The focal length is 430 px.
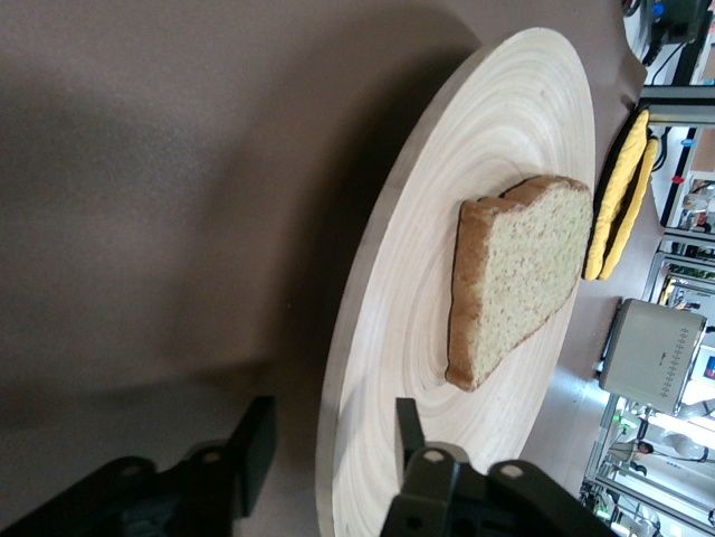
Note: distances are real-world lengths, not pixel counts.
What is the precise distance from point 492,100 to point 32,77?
0.550 ft

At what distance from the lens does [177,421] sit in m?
0.143

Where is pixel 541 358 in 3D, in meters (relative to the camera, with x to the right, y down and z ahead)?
(0.155, 0.073, 0.372)

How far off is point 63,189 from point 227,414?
9.5cm

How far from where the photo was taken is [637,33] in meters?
0.503

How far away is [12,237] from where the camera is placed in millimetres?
97

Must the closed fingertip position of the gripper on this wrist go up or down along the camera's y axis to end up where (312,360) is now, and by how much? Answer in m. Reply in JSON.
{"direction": "up", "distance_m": 0.024}

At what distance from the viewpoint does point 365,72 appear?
0.171 m

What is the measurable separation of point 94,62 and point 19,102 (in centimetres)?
1.9

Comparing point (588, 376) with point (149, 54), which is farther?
point (588, 376)

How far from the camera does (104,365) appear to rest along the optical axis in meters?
0.120

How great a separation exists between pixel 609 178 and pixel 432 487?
1.848 feet

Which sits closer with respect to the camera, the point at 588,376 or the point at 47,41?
the point at 47,41

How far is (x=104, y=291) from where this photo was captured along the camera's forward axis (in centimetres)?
11.5

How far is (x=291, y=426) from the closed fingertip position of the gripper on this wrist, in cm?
3.3

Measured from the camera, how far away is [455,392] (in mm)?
289

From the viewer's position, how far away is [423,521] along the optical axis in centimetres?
8.7

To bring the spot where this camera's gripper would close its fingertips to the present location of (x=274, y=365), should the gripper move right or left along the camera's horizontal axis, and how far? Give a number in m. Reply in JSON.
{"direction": "left", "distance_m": 0.024}

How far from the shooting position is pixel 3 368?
10.2 cm

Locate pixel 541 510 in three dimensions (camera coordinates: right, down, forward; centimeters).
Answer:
(4.0, 5.2, 9.5)

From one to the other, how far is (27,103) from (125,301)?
0.053 metres

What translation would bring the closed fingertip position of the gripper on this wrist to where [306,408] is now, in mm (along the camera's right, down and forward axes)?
(-14, -1, 32)

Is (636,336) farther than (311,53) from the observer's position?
Yes

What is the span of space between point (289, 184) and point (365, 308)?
5.5 centimetres

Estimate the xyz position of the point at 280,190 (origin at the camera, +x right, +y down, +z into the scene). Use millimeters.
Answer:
(-28, -29, 153)

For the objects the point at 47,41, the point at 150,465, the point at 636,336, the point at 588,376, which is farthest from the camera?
the point at 636,336

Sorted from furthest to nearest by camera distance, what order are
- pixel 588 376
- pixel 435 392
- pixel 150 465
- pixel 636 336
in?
pixel 636 336 > pixel 588 376 > pixel 435 392 > pixel 150 465
